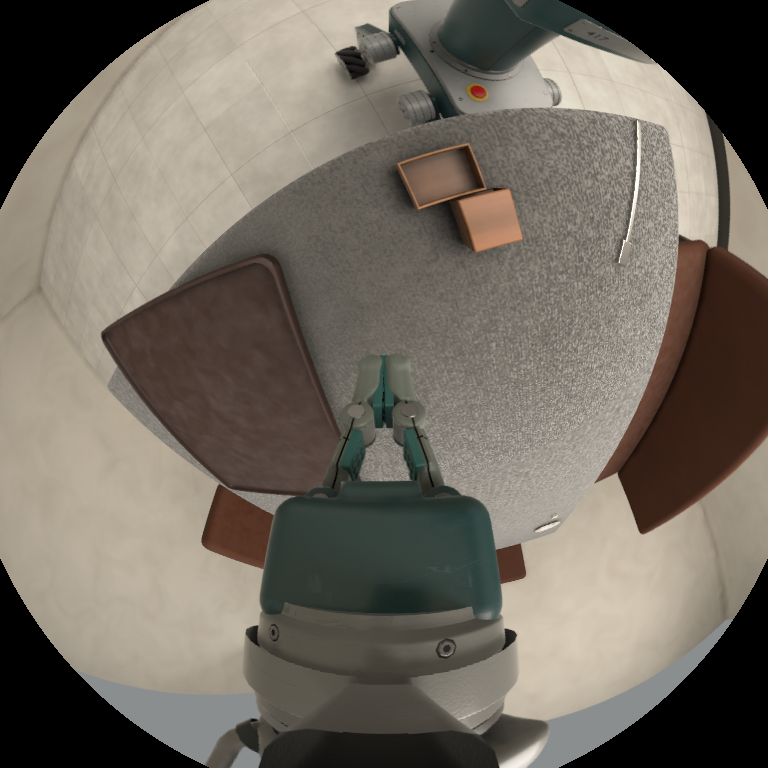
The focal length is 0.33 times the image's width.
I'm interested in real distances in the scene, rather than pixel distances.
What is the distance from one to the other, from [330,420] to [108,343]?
557mm

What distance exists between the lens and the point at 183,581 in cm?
143.4

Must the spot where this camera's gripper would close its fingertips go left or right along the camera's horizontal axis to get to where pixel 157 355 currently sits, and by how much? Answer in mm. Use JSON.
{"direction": "left", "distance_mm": 446}

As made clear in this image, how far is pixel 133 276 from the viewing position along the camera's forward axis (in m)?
0.845

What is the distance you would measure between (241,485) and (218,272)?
73.2cm

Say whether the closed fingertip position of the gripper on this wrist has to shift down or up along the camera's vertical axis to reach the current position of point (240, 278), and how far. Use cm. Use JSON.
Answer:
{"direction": "up", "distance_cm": 13.8}

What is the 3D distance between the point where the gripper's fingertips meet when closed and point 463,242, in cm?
23.9

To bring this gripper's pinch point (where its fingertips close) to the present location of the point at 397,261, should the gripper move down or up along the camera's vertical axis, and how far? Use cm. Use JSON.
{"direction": "up", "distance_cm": 14.7}

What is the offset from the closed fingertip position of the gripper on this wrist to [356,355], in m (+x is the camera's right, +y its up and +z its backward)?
(-0.042, 0.041, -0.260)

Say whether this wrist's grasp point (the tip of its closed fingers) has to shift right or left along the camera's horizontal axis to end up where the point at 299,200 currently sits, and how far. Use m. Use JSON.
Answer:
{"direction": "left", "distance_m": 0.097}

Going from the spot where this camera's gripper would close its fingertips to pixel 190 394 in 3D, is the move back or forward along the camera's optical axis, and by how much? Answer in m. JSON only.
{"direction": "forward", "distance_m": 0.309}

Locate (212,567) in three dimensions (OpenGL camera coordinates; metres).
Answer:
(-1.910, -2.044, -1.843)

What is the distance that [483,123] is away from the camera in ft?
0.515

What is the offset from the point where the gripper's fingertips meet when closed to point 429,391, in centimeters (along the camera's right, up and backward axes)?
(7.8, -1.4, -31.0)

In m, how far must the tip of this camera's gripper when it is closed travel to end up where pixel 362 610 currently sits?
0.096

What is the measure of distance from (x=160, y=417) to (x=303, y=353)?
507 millimetres

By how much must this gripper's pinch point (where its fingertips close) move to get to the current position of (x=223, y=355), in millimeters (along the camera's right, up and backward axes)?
(-268, 46, -244)

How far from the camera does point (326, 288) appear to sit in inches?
12.09

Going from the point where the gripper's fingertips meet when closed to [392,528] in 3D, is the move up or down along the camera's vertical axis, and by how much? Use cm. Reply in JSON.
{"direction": "down", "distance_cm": 3.4}

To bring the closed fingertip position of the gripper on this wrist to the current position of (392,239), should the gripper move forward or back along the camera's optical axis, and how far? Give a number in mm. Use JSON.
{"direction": "forward", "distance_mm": 144}
